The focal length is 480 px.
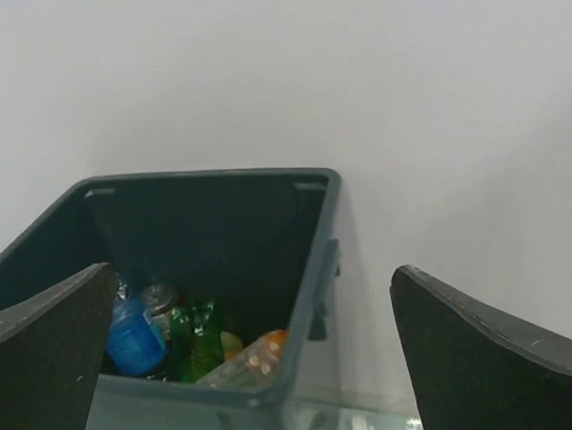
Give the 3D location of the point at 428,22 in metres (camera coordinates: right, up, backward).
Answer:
(0.112, 0.152, -0.387)

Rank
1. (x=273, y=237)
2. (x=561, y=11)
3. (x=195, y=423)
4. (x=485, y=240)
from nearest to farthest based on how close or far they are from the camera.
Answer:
1. (x=195, y=423)
2. (x=561, y=11)
3. (x=485, y=240)
4. (x=273, y=237)

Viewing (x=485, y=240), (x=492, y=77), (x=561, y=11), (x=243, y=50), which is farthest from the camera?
(x=485, y=240)

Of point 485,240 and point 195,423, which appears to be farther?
point 485,240

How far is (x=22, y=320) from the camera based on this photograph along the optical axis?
0.308 feet

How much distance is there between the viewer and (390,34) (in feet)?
1.310

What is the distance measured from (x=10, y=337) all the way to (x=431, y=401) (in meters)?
0.096

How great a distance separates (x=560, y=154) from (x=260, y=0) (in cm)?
28.7

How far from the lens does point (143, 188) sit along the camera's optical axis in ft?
1.752

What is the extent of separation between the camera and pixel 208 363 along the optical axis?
0.548m

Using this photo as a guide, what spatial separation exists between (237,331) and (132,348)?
0.474 ft

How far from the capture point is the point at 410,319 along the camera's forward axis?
0.134m

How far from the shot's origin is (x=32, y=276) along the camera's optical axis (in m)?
0.473

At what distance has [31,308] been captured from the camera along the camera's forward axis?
10.2 centimetres

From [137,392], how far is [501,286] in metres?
0.385

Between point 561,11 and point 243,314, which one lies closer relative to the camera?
point 561,11

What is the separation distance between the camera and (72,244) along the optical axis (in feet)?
1.739

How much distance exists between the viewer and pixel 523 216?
0.460 metres

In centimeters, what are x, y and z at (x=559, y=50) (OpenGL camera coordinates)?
(20.7, 12.5, -37.6)

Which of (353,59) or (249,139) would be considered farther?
(249,139)

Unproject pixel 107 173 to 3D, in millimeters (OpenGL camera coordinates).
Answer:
(-213, 49, -557)

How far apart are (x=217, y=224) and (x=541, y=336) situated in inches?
18.20

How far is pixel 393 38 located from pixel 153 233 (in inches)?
13.47
